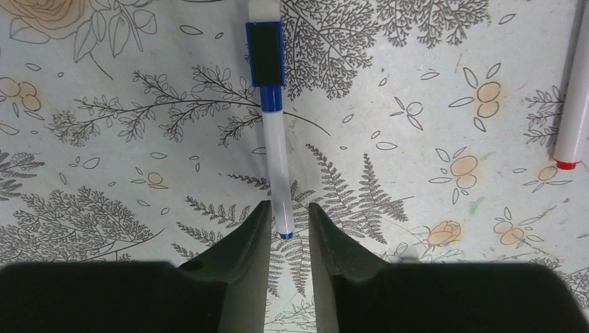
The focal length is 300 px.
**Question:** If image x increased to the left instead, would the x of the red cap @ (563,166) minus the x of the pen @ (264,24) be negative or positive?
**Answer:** Negative

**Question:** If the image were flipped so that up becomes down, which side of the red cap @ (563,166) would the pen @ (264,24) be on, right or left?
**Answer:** Left

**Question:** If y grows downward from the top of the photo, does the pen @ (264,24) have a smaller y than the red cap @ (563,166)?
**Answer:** Yes

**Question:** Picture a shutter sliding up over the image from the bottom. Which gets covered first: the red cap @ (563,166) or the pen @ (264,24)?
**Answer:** The red cap

